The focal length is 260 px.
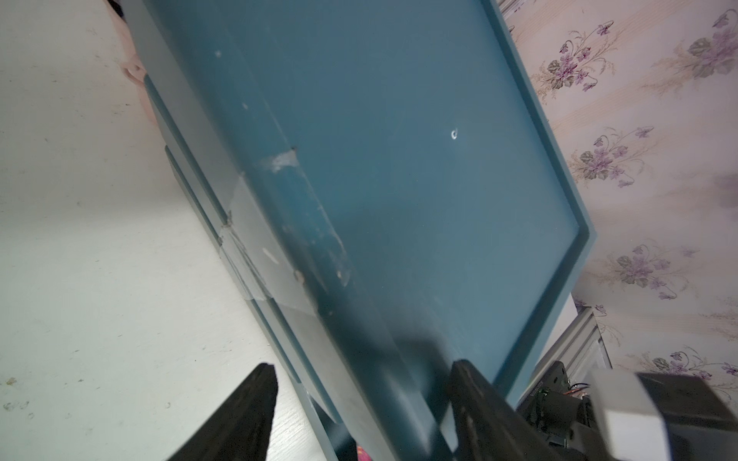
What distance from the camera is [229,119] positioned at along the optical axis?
6.5cm

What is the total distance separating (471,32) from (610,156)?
633mm

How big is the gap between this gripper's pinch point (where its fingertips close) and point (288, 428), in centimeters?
22.7

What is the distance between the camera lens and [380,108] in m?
0.105

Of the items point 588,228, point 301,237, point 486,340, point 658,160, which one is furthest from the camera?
point 658,160

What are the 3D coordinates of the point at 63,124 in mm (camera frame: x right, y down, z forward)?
(-258, -83, 220)

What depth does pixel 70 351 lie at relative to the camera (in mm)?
199

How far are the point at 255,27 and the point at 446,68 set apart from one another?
97 millimetres

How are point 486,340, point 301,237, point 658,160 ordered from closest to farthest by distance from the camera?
point 301,237
point 486,340
point 658,160

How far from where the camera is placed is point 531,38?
63.1 centimetres

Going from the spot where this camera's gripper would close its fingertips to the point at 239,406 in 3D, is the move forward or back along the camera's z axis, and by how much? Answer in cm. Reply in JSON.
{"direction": "back", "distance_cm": 2.4}

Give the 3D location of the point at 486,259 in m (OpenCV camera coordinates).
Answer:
(0.059, 0.014, 0.125)

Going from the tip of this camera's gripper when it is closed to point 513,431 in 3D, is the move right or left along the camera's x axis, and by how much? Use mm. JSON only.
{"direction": "right", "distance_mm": 36}

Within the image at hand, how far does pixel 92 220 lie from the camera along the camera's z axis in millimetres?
218

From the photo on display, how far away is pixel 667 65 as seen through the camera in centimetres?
47.9

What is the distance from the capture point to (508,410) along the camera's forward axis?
69 millimetres

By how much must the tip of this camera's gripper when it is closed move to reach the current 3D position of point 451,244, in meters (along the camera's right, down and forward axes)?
(0.038, -0.043, 0.019)

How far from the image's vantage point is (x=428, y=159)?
0.115 m

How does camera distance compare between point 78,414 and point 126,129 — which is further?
point 126,129

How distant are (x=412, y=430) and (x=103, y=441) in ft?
0.884

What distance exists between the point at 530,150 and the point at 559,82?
0.627 metres

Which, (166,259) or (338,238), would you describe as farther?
(166,259)

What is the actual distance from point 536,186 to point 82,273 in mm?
346

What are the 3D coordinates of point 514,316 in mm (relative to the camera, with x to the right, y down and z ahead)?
(76, 42, 130)

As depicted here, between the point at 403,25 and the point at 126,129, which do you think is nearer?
the point at 403,25

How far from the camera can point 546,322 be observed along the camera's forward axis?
0.136m

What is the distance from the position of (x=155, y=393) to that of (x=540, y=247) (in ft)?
1.023
